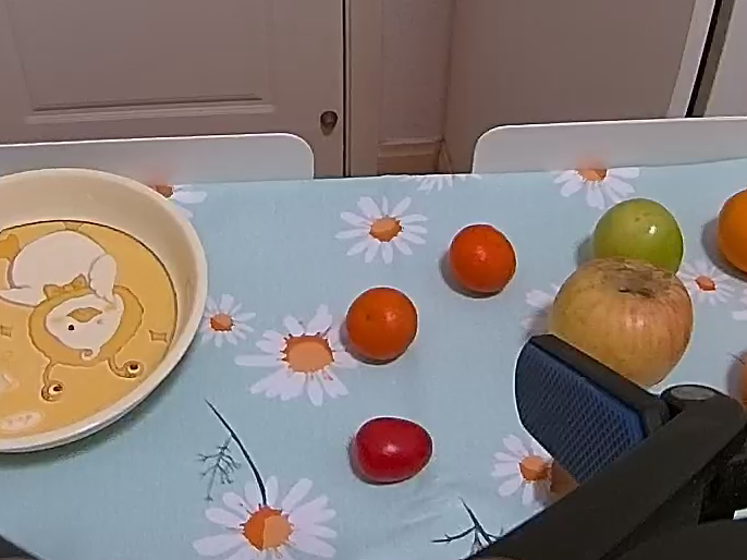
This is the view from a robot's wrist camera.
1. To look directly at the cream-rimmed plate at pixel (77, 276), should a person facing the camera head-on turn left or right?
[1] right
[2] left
[1] right
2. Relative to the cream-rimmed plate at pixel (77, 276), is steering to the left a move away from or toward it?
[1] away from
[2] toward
[2] toward
